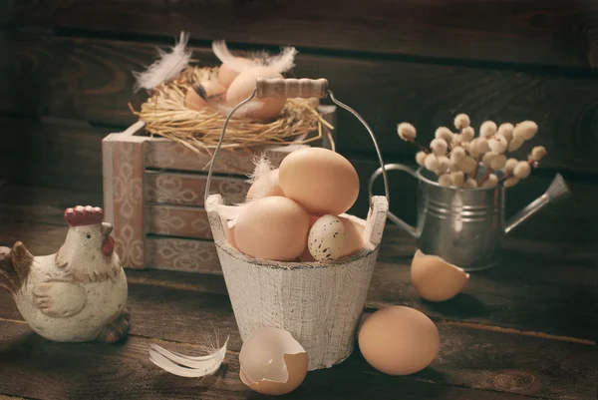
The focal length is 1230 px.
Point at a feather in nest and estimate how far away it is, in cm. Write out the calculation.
Position in the image: (255, 58)
Endpoints: (214, 53), (294, 62)
Span in the image = sqrt((294 - 214)^2 + (62 - 53)^2) = 81 px
True span ≈ 6.9 cm
Distance from the camera = focal length * true span / span in the image = 1230 * 6.9 / 81 = 104.8 cm
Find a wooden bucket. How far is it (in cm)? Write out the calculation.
Position in the image: (301, 283)
Endpoints: (273, 82), (315, 367)
Span in the image = sqrt((315 - 273)^2 + (367 - 82)^2) = 288 px
True span ≈ 20.4 cm
Distance from the camera = focal length * true span / span in the image = 1230 * 20.4 / 288 = 87.1 cm
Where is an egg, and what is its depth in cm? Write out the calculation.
Position in the image: (399, 340)
Endpoints: (359, 337), (440, 343)
Span in the image = sqrt((440 - 359)^2 + (343 - 337)^2) = 81 px
True span ≈ 5.7 cm
Distance from the camera = focal length * true span / span in the image = 1230 * 5.7 / 81 = 86.6 cm
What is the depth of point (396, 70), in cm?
115.5
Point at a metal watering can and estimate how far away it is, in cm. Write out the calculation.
Position in the image: (464, 217)
Endpoints: (369, 194), (566, 196)
Span in the image = sqrt((566 - 369)^2 + (196 - 194)^2) = 197 px
True span ≈ 16.9 cm
Distance from the camera = focal length * true span / span in the image = 1230 * 16.9 / 197 = 105.5 cm
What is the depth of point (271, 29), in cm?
116.1
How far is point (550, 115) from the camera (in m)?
1.138
